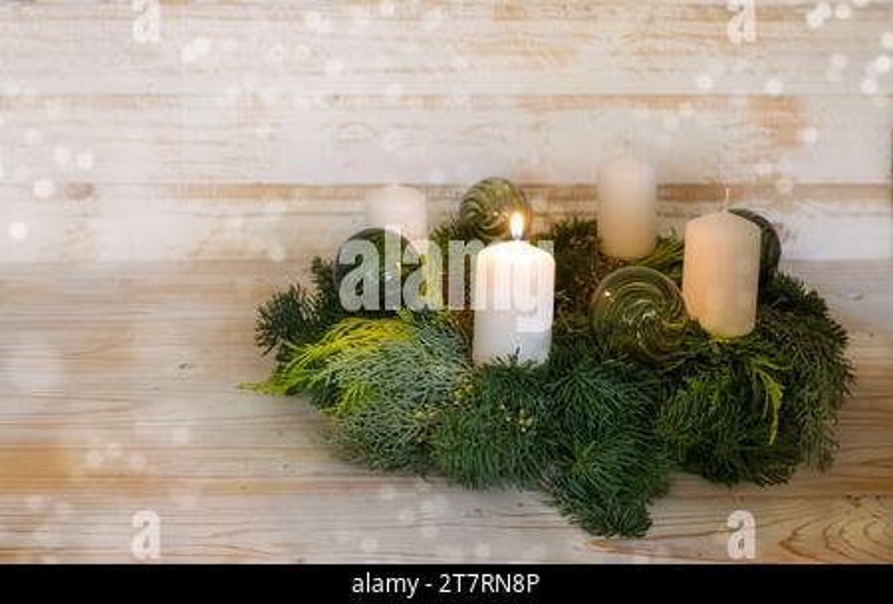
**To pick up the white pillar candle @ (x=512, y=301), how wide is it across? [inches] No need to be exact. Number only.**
2

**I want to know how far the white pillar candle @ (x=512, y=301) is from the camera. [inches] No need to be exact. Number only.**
51

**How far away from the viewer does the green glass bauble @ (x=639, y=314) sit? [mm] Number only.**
1326

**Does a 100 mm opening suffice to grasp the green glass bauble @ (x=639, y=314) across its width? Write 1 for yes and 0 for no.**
1

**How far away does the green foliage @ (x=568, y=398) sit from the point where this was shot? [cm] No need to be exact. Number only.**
128

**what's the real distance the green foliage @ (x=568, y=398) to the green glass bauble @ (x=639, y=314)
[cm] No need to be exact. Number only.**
10

